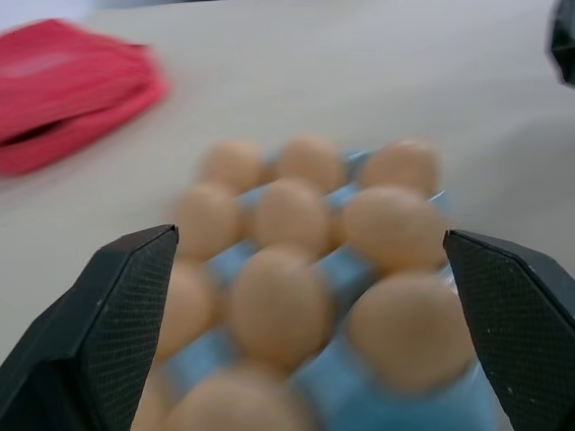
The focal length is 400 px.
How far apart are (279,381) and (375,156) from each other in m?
0.126

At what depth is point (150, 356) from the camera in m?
0.081

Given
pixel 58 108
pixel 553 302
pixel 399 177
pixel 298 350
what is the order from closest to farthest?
pixel 553 302, pixel 298 350, pixel 399 177, pixel 58 108

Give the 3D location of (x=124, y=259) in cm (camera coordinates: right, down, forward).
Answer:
(-3.0, 0.8, 7.2)

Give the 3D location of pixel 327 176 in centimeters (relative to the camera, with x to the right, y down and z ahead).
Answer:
(2.1, -2.1, 21.4)

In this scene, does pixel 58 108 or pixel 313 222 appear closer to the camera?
pixel 313 222

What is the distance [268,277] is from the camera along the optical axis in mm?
146

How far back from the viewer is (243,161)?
227 millimetres

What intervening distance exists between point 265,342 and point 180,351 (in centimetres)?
3.2

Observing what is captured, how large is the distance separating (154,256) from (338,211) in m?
0.113

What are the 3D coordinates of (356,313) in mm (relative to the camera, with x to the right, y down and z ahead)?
(22, 31, 127)

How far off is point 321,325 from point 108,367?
3.34 inches

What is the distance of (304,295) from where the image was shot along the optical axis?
14.0cm

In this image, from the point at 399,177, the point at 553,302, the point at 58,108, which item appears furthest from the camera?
the point at 58,108

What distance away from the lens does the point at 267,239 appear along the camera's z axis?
0.584 ft

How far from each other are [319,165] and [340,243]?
0.059m

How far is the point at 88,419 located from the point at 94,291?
19 mm

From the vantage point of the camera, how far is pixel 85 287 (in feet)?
0.217

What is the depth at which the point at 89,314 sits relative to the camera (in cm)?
6.1

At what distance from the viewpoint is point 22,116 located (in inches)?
13.91

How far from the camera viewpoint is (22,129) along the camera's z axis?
1.110 feet

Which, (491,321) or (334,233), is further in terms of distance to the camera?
(334,233)

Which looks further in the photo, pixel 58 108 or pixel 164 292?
pixel 58 108
